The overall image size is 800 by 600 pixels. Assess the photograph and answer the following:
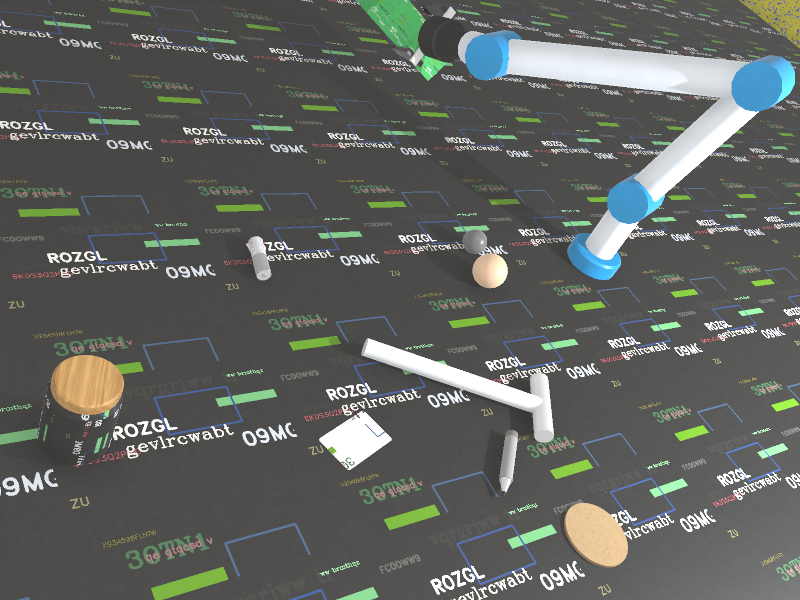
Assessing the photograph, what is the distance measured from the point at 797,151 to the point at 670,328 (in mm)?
1300

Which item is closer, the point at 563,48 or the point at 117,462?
the point at 117,462

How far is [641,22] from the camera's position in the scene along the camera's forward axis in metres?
2.840

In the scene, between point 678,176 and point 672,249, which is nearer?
point 678,176

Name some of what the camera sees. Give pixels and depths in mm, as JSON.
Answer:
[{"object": "card", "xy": [355, 440], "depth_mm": 1052}, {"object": "battery", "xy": [259, 258], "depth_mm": 1196}]

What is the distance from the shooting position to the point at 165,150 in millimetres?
1322

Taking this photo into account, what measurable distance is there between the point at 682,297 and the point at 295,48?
3.001ft

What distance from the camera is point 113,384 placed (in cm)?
84.8

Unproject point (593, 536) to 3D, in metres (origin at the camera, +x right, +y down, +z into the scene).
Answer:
(0.247, 0.302, 1.088)

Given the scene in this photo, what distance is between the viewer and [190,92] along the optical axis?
146.6 cm

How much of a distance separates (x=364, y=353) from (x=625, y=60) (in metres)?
0.638

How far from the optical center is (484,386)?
118.4 centimetres

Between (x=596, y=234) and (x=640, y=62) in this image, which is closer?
(x=640, y=62)

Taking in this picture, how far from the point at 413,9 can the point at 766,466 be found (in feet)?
3.313

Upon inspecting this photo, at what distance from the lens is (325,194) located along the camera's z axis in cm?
140.6

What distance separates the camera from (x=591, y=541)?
3.546 feet

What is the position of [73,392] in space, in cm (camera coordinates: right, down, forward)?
(-31.6, 8.9, 82.3)

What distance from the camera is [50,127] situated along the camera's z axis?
125.3cm
